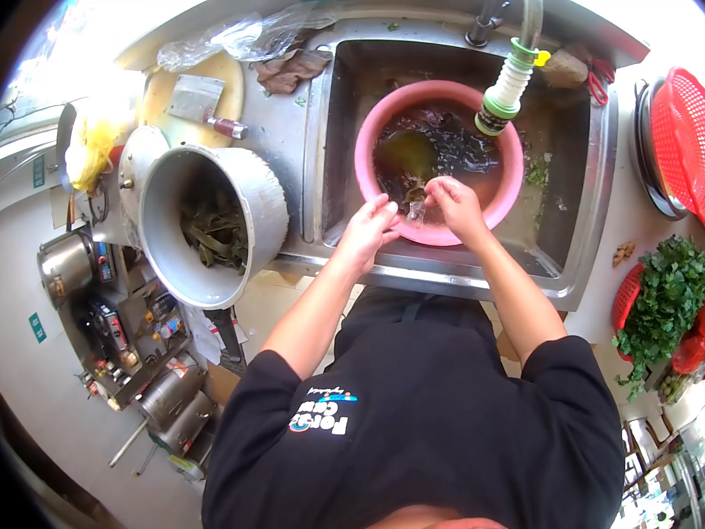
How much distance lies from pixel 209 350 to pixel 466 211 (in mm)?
2219

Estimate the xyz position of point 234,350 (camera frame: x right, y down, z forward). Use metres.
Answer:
(-0.242, 0.170, 0.497)

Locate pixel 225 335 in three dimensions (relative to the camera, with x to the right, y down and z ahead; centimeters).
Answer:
(-25.5, 13.6, 48.5)

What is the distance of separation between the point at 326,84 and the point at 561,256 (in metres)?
0.57

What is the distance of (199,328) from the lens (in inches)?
74.58

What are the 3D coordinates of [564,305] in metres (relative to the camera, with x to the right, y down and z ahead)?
(0.446, 0.086, 0.445)

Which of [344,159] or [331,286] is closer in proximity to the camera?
[331,286]

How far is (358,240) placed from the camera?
0.40m

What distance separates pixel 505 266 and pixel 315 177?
35.8 centimetres

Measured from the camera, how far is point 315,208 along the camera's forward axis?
0.51 meters

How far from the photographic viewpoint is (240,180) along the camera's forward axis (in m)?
0.35

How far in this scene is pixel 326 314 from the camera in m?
0.39

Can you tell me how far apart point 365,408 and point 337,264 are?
213 mm

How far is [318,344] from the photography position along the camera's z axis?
38.8 centimetres

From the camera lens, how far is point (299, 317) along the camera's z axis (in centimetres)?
37.0

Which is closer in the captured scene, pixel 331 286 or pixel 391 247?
pixel 331 286

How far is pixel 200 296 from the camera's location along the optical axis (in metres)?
0.45

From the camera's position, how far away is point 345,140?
0.58m

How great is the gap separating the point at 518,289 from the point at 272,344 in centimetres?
35.6

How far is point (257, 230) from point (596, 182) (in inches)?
24.10
